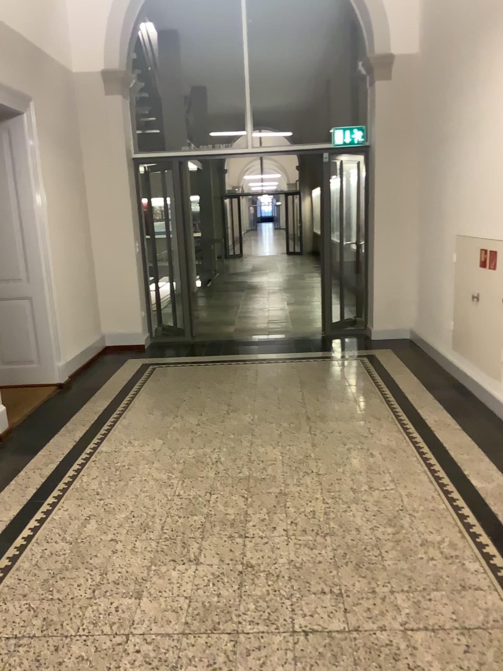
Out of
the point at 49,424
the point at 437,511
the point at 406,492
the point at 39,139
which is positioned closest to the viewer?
the point at 437,511

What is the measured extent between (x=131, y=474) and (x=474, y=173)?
3.34m

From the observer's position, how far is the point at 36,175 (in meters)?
4.77

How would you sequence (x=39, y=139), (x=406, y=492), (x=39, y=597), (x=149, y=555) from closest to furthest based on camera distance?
(x=39, y=597), (x=149, y=555), (x=406, y=492), (x=39, y=139)

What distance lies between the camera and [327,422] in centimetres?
392

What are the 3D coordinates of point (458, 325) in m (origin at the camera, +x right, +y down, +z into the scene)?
(1.79, -0.03, 4.77)

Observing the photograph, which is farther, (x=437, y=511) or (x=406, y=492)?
(x=406, y=492)

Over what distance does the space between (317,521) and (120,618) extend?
1012mm

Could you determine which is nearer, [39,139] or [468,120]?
[468,120]

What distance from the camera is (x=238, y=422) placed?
13.1 ft

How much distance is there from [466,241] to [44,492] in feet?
11.8

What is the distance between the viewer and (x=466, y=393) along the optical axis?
444 centimetres

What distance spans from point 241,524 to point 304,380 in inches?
90.9

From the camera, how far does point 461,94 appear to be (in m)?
4.37

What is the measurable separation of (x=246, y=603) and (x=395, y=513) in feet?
3.06

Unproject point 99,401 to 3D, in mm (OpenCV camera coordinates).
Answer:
(-1235, 597, 4539)

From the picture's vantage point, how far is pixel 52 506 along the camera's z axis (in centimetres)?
292

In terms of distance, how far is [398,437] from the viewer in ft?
11.8

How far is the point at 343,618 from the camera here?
2.04 meters

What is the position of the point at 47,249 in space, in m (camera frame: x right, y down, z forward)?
(-1.78, -0.69, 4.86)

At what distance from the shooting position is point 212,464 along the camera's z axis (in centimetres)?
334

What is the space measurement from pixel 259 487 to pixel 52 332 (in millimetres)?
2717

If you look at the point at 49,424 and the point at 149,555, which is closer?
the point at 149,555
